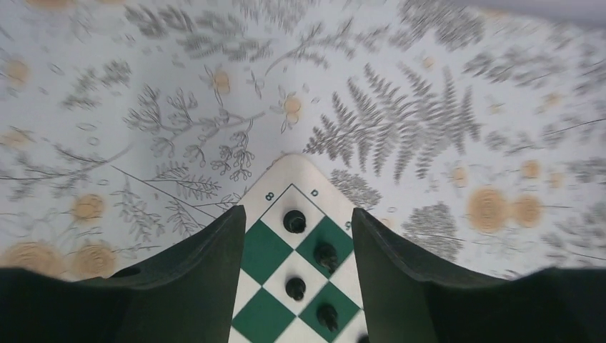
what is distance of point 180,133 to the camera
22.8 centimetres.
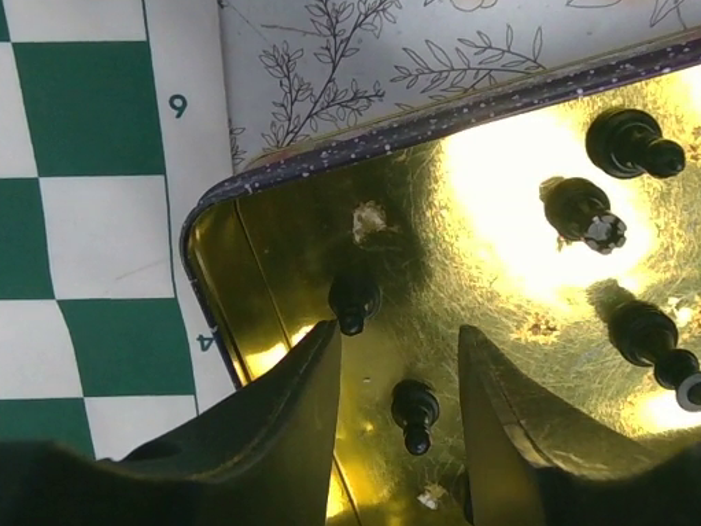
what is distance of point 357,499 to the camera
20.9 centimetres.
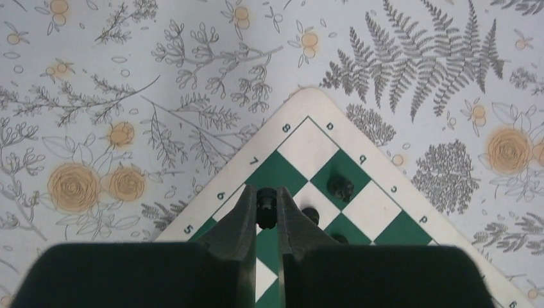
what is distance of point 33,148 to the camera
21.1 centimetres.
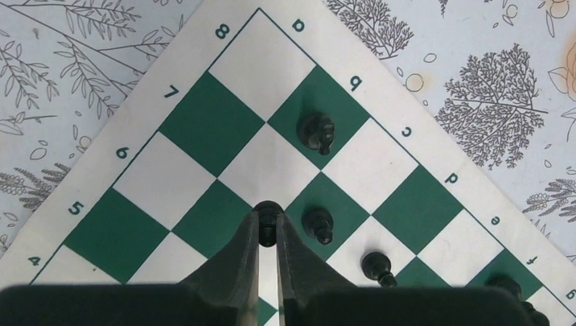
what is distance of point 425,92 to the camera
17.7 centimetres.
